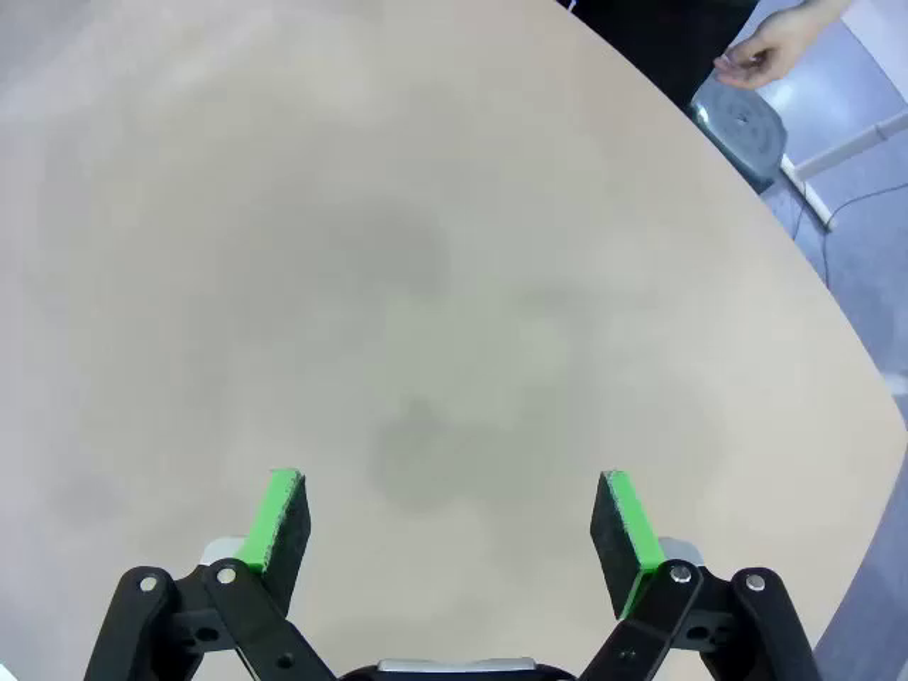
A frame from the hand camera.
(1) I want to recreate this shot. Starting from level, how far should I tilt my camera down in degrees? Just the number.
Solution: 76
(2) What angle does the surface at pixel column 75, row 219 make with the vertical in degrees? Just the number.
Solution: 90
